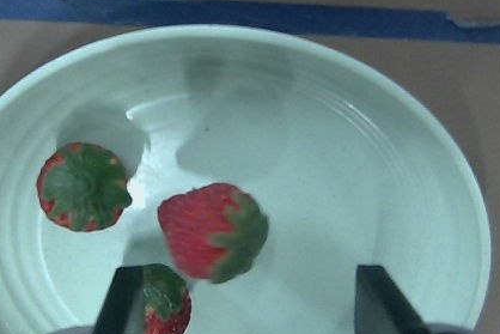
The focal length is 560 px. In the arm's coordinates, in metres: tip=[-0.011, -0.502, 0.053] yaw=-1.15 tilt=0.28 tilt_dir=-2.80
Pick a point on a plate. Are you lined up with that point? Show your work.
Plate: at (357, 175)
Where the gripper would land: (248, 210)
Error right in the image ≈ 0.038 m
Error up in the image ≈ 0.011 m
Image right, in the arm's axes = (cos(yaw), sin(yaw)) = (cos(-1.15), sin(-1.15)) = (0.408, -0.913)
Image up, in the arm's axes = (-sin(yaw), cos(yaw)) = (0.913, 0.408)
Move = error right × image right + error up × image up = 0.038 × (0.408, -0.913) + 0.011 × (0.913, 0.408) = (0.026, -0.030) m
Goal = tip + move = (-0.011, -0.502) + (0.026, -0.030) = (0.015, -0.532) m
Length of the move = √(0.026² + (-0.030)²) = 0.040 m
Lined up (within 0.02 m)? 0.040 ≥ 0.02, so no
